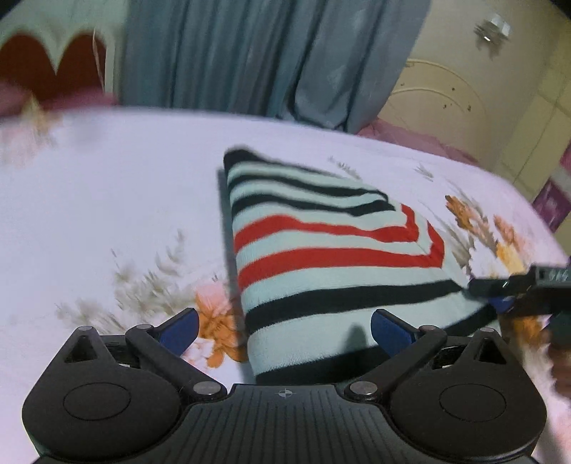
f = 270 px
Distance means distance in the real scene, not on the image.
The estimated distance from point (297, 35) to point (198, 172) is 129 centimetres.
In camera coordinates, point (198, 172) has a depth of 28 centimetres.
Point (458, 226) lies at roughly 38 centimetres from the camera.
Between point (449, 236) and point (272, 337), the more distant from the lens is point (449, 236).
